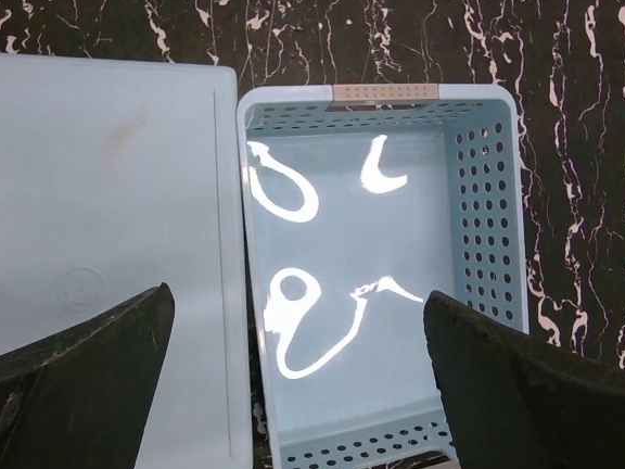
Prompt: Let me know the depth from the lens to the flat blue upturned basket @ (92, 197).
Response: roughly 24.2 centimeters

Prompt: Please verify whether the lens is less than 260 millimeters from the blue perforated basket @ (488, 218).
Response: no

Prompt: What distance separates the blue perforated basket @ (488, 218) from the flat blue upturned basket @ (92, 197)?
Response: roughly 29.7 centimeters

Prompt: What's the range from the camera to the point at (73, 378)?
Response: roughly 8.3 centimeters

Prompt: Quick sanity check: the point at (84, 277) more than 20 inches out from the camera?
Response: no

